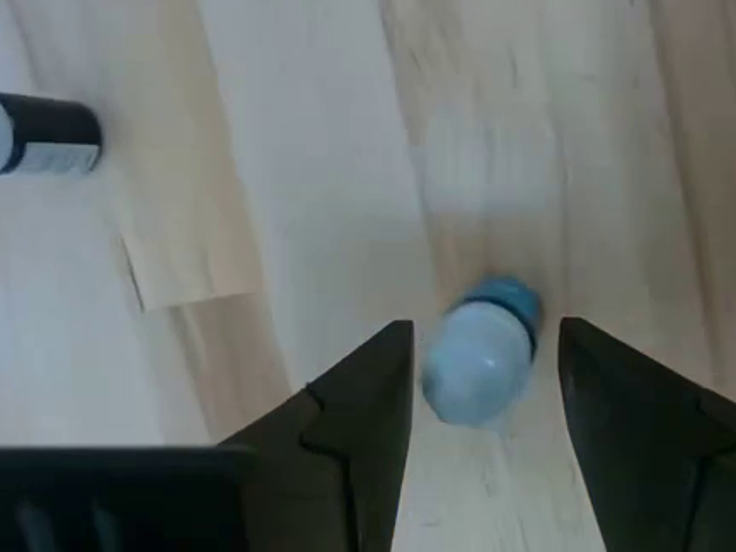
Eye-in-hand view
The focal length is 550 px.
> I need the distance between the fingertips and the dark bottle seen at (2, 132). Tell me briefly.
I'd put it at 0.115 m.
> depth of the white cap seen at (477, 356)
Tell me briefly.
Approximately 0.094 m.
